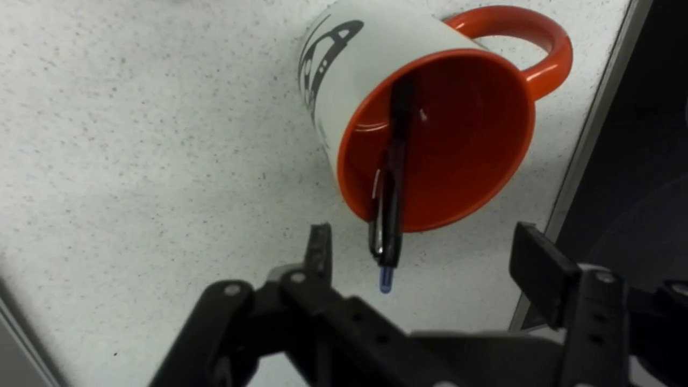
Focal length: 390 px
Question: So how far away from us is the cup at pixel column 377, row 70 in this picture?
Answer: 0.137 meters from the camera.

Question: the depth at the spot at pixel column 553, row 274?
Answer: Close to 0.131 meters.

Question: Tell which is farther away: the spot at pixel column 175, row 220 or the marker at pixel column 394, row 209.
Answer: The more distant is the spot at pixel column 175, row 220.

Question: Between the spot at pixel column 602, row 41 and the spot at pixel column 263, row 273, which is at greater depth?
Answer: The spot at pixel column 263, row 273 sits farther back.

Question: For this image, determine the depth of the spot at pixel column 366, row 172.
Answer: Depth: 0.183 meters.

